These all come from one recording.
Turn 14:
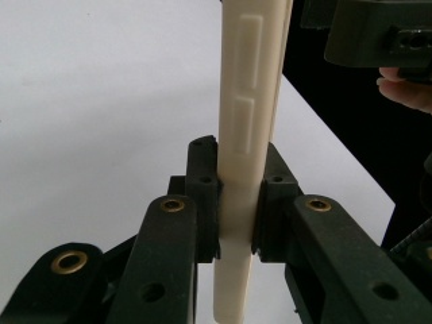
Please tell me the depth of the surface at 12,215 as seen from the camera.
6.9 inches
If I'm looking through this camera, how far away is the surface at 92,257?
2.4 inches
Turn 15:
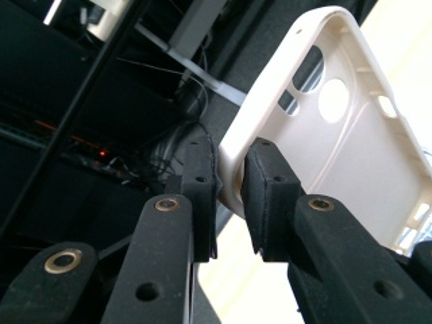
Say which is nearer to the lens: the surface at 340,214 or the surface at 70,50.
the surface at 340,214
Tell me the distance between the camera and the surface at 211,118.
61.7 inches
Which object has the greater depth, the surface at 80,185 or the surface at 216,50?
the surface at 216,50
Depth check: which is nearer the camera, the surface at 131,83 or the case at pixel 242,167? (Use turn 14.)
the case at pixel 242,167
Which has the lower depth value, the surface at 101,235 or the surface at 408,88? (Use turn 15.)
the surface at 408,88
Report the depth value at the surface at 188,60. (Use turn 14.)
14.9 inches
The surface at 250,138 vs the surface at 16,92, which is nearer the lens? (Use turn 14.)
the surface at 250,138
